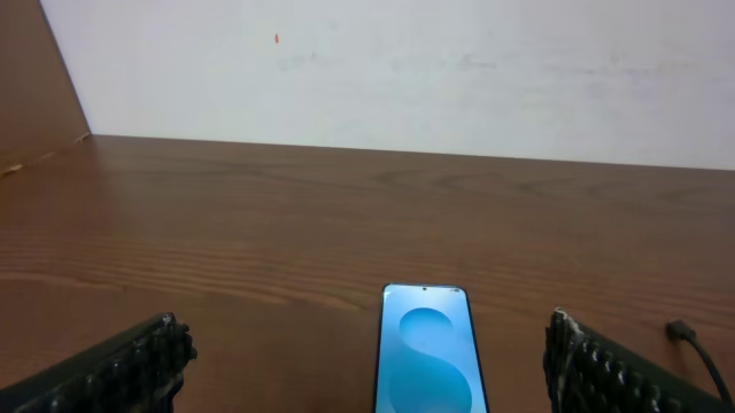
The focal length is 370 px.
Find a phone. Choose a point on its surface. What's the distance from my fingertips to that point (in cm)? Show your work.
Where the fingertips would meet: pixel (366, 338), depth ~ 9.5 cm
Phone: pixel (430, 371), depth ~ 26.2 cm
Forward = object depth - fingertip depth = 26.2 - 9.5 = 16.7 cm
Right of the fingertips ~ 4.3 cm
Down from the fingertips ~ 8.2 cm
Straight-line distance = sqrt(forward**2 + right**2 + down**2) = sqrt(16.7**2 + 4.3**2 + 8.2**2) = 19.1 cm
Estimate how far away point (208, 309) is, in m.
0.317
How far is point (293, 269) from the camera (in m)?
0.364
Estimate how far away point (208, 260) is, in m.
0.371
